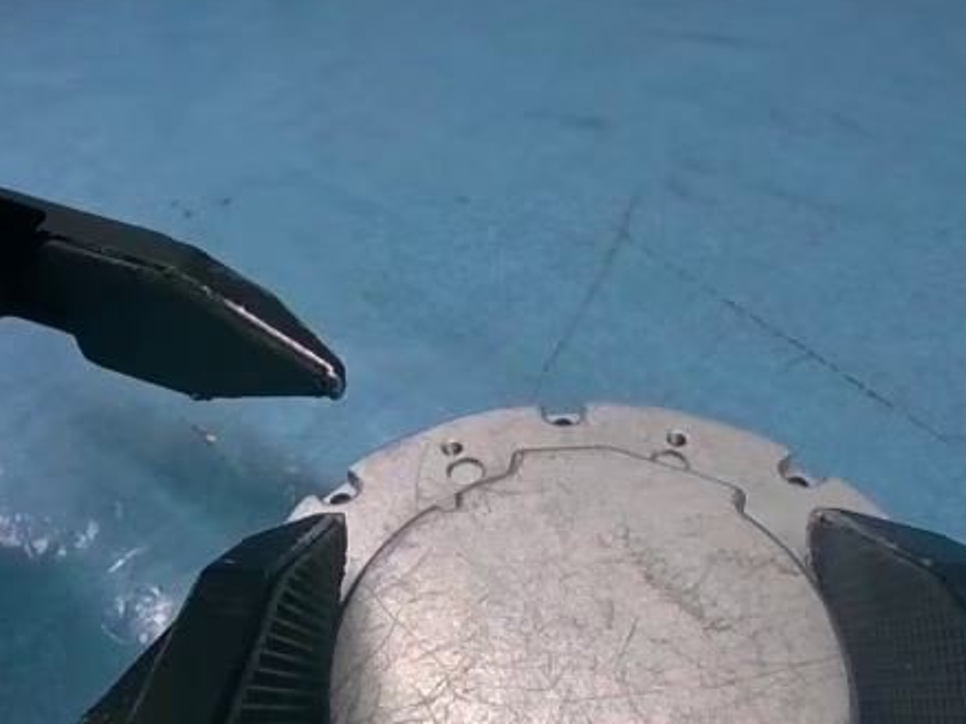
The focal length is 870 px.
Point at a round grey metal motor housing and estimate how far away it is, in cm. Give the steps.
Position in the image: (593, 711)
Opposite edges: (334, 689), (851, 687)
Apparent size = √((851 − 334)² + (689 − 687)²) = 517 px
Physical size ≈ 5.3 cm
Distance from the camera = focal length × physical size / apparent size = 870 × 5.3 / 517 = 8.9 cm
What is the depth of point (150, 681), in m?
0.07
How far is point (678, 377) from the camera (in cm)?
17.8
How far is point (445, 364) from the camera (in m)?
0.19
